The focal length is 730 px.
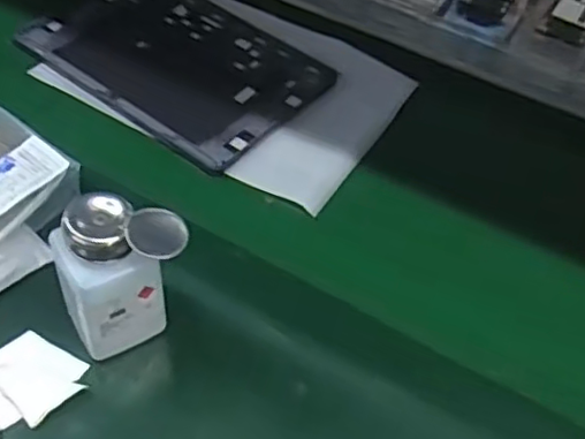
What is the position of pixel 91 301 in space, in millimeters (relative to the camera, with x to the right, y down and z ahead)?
(-113, 46, 402)

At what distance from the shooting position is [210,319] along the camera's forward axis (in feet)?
1.55

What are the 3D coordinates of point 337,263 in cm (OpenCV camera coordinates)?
(3.2, 3.1, 52.5)

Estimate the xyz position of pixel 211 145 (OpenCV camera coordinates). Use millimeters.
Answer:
(-66, -59, 582)

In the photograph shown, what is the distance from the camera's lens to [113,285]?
1.322 feet

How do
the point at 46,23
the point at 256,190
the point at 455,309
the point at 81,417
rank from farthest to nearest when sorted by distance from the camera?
the point at 46,23 > the point at 256,190 > the point at 455,309 > the point at 81,417

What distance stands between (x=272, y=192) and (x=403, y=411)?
196mm

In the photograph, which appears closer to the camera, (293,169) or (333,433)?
(333,433)

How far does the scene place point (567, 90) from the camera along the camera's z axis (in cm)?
65.1

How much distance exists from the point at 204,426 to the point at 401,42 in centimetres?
41.5

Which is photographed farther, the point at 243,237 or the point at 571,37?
the point at 571,37

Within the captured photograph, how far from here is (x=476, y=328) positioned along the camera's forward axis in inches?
19.50

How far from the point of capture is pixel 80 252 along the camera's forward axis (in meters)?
0.40

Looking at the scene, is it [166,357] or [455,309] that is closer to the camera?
[166,357]

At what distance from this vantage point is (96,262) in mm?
401

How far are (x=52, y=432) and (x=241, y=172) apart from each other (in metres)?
0.24

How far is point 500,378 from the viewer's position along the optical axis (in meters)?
0.47

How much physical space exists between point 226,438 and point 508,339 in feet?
0.65

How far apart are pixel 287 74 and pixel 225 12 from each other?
0.336ft

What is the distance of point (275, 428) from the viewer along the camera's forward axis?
43.1 centimetres

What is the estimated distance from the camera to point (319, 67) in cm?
66.5

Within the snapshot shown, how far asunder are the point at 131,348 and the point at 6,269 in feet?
0.34

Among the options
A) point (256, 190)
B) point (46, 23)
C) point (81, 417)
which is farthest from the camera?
point (46, 23)
